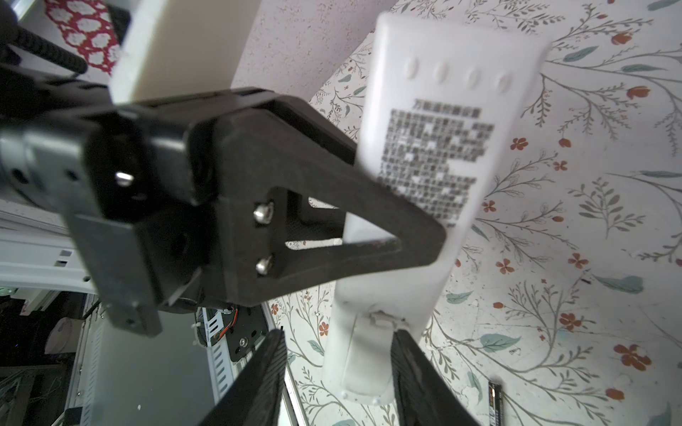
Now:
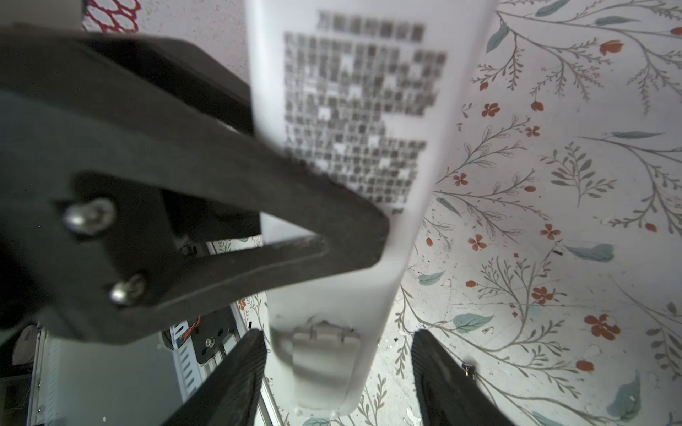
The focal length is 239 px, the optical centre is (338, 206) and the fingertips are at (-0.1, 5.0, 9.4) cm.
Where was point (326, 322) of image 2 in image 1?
[382, 311]
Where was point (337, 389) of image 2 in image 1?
[382, 376]
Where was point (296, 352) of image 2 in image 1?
[356, 334]
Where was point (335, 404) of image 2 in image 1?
[378, 391]
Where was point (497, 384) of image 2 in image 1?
[524, 405]
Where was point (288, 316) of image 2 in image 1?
[354, 303]
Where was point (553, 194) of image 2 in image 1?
[581, 225]
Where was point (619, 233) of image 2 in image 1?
[649, 267]
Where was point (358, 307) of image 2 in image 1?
[412, 300]
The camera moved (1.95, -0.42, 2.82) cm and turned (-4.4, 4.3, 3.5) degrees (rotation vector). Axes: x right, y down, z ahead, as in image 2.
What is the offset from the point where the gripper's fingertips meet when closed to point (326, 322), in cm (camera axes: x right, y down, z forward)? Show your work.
Same point in image 1: (382, 311)
Lens distortion: small
Without the rotation = (382, 311) rotated by (4.4, -4.3, -3.5) degrees = (368, 287)
Shift in x = 368 - 326 = 42 px
Pixels from centre = 368 - 338 = 30 px
Depth = (focal length * move right - pixels from centre * move ahead) / shift = (239 * 1.95 - 30 * 2.82) / 42 = (466.05 - 84.6) / 42 = 381.45 / 42 = 9.1 cm
Right of the camera: about -0.5 cm
Down from the camera: about 4.1 cm
From the fingertips = (right, down, depth) - fingertips = (-0.5, 4.1, 9.1) - (-0.1, 5.0, 9.4) = (-0.4, -0.9, -0.3) cm
Between the fingers? yes
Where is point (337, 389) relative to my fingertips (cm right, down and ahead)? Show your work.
Same point in image 1: (382, 376)
Lens distortion: small
Without the rotation = (382, 376) rotated by (4.4, -4.3, -3.5) degrees = (371, 346)
Shift in y = 346 - 389 = -43 px
Pixels from centre = 346 - 206 = 140 px
Depth = (focal length * move down - pixels from centre * move ahead) / shift = (239 * (-0.42) - 140 * 2.82) / (-43) = (-100.38 - 394.8) / (-43) = -495.18 / (-43) = 11.5 cm
Right of the camera: about -0.1 cm
Down from the camera: about 8.3 cm
From the fingertips = (right, down, depth) - fingertips = (-0.1, 8.3, 11.5) - (-0.1, 5.0, 9.4) = (0.0, 3.3, 2.1) cm
Between the fingers? no
